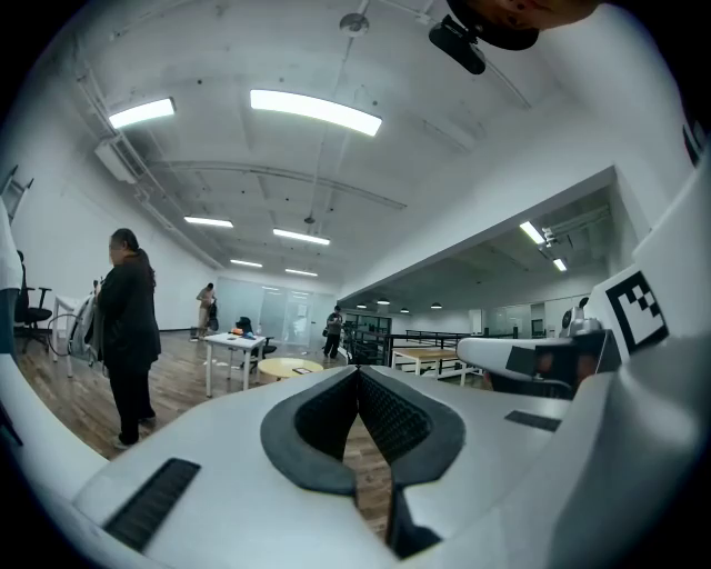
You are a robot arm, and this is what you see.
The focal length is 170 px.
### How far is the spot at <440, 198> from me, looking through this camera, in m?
2.17m

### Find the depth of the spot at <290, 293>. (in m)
6.63m

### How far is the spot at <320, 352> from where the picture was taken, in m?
5.64m

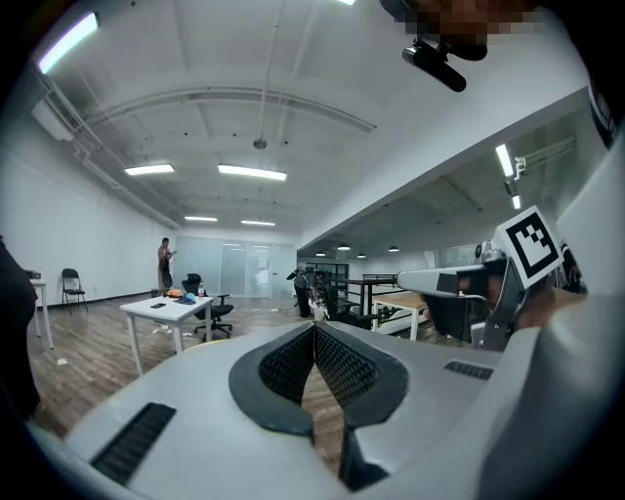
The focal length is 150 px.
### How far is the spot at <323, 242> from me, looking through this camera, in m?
7.05m

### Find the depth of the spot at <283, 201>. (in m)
5.31m

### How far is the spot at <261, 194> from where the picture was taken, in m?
4.77m

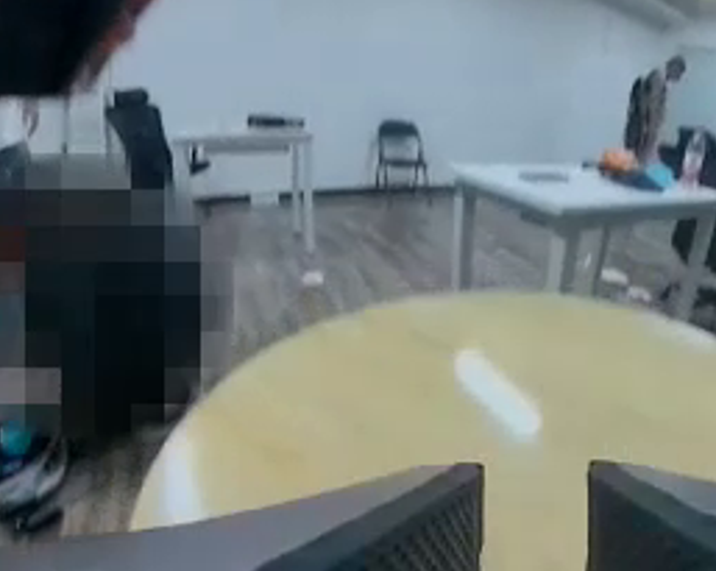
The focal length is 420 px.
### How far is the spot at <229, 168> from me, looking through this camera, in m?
4.04m

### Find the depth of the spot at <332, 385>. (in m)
0.41m

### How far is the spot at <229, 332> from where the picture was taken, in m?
2.00m

